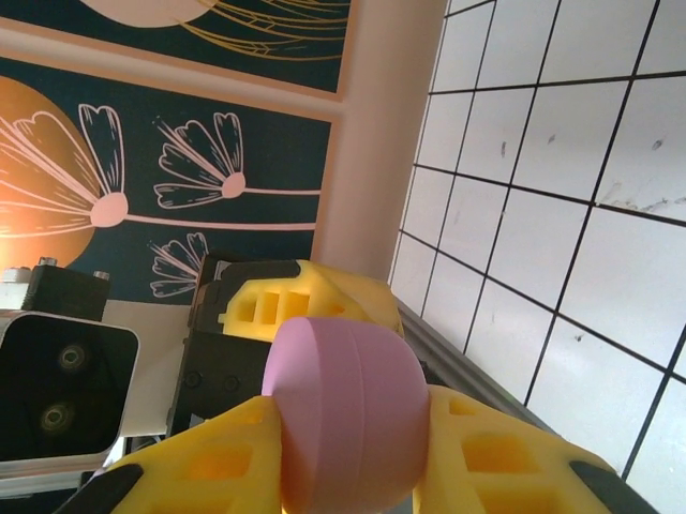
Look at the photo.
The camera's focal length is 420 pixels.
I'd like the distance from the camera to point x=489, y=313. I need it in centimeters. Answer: 46
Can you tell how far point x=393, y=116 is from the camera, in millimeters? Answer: 665
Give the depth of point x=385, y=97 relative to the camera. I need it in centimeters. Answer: 65
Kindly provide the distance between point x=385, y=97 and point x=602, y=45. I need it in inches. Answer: 14
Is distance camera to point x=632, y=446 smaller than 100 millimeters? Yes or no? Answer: No.
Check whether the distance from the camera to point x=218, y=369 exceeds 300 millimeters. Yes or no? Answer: No.
